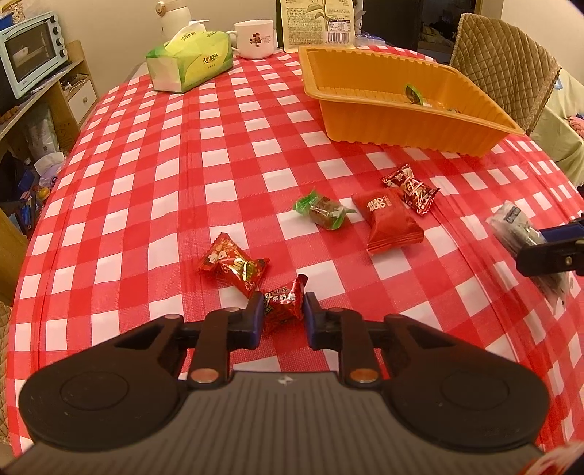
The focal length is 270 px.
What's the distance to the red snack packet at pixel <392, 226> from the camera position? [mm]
188 mm
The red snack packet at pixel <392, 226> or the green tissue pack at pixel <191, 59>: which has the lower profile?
the red snack packet
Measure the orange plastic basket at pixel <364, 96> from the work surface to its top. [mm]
68 mm
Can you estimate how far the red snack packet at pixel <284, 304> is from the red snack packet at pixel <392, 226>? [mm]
97 mm
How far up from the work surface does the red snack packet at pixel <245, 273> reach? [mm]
18 mm
